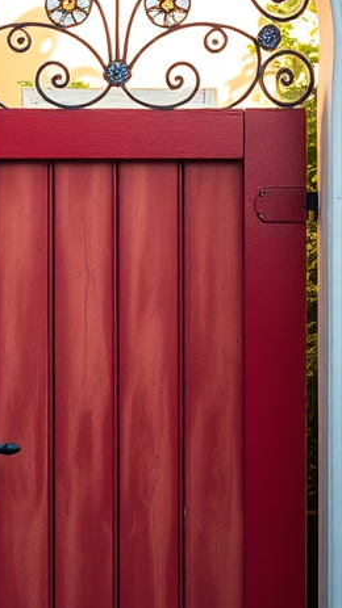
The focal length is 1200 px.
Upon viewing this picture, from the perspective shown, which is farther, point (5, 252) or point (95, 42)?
point (95, 42)

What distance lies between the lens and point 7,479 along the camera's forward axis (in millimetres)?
3481

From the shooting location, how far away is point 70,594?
11.5 ft

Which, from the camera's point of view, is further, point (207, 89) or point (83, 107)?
point (207, 89)

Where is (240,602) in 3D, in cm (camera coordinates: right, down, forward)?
(20, 88, 351)

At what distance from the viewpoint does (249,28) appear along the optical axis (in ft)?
20.1

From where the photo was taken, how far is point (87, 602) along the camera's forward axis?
3496mm

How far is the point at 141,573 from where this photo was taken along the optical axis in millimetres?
3502

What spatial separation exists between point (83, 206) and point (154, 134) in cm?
29

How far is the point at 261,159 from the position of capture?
3.50 meters

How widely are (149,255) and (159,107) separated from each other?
434mm

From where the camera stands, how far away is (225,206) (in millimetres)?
3534

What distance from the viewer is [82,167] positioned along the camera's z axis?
3.50 meters

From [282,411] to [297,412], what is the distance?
48 millimetres

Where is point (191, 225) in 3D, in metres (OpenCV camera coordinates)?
(0.06, -0.23, 3.53)

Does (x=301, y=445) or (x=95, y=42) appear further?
(x=95, y=42)

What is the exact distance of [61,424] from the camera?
350cm

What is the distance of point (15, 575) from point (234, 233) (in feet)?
3.93

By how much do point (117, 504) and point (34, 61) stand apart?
312 centimetres

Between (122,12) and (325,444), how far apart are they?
3.22 meters

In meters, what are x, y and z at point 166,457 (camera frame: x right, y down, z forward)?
(-0.01, 0.45, 3.51)
